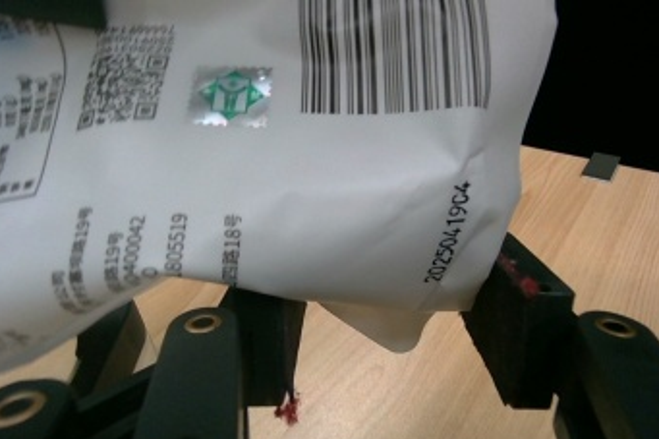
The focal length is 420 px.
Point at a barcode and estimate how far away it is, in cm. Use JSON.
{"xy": [395, 53], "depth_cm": 5.9}
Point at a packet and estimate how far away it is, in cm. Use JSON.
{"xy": [257, 146], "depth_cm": 6.0}
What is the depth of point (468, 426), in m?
0.169
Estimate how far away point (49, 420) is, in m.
0.045
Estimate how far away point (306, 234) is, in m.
0.058
